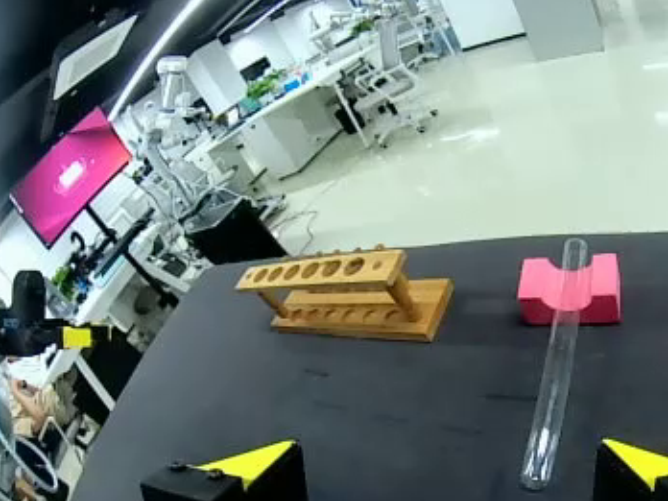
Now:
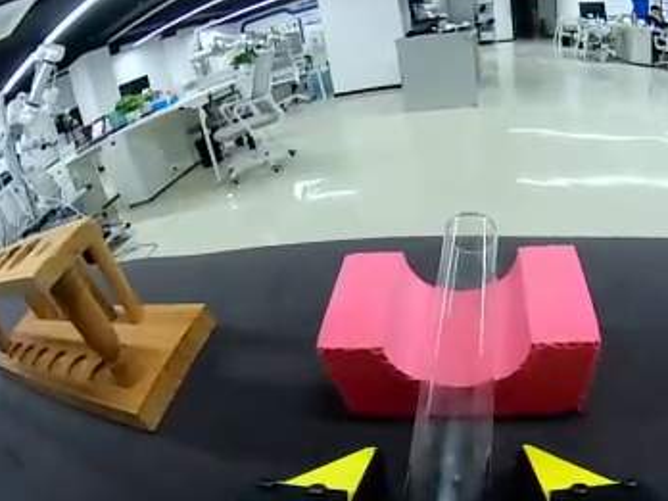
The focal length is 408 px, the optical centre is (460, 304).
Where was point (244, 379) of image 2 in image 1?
[477, 313]
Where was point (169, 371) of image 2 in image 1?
[437, 312]
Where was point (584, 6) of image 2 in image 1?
out of view
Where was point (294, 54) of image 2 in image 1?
[413, 17]
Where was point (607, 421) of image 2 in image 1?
[632, 326]
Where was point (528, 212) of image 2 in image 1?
[664, 154]
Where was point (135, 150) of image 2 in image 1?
[277, 130]
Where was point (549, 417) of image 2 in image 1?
[609, 324]
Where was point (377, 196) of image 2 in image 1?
[523, 147]
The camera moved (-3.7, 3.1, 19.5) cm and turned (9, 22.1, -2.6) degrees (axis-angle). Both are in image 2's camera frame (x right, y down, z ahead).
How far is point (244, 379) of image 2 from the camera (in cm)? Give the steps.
Same point in image 1: (477, 313)
Lens distortion: too large to triangulate
Estimated depth ≈ 14.9 cm
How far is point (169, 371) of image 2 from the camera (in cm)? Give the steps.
Same point in image 1: (437, 312)
Lens distortion: too large to triangulate
Estimated depth ≈ 14.3 cm
